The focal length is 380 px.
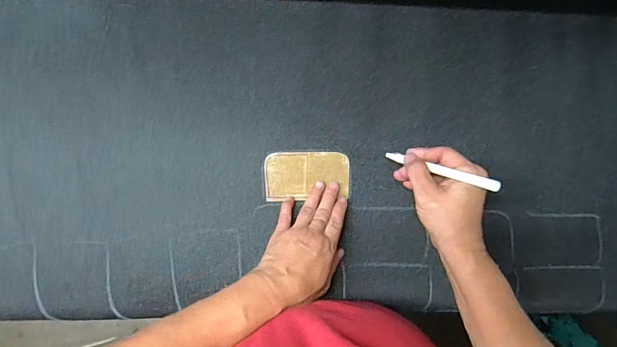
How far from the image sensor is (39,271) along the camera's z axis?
1.410 feet

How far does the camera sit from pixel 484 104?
0.475 m

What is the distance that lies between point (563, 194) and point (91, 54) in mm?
603

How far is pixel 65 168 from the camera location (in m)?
0.439

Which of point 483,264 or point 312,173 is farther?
point 312,173

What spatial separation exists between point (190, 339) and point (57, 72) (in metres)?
0.349

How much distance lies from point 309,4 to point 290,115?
13.7cm

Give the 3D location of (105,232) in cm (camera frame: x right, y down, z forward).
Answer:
(-23.4, 6.8, 43.9)

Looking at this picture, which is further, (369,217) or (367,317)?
(369,217)

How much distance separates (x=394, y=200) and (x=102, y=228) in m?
0.345

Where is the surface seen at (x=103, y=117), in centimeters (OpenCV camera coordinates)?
(-24.0, -6.6, 44.7)

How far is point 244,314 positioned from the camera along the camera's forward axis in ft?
1.098

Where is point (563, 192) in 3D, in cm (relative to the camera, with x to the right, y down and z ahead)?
(32.4, 2.4, 47.7)

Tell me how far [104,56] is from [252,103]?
18.1cm

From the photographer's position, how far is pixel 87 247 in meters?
0.434

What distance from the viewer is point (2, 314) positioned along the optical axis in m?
0.434

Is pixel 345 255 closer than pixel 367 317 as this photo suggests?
No

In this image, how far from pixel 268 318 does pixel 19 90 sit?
1.272ft

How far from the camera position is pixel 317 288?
1.255ft

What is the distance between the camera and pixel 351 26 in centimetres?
46.6

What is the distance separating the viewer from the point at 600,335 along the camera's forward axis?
1427mm
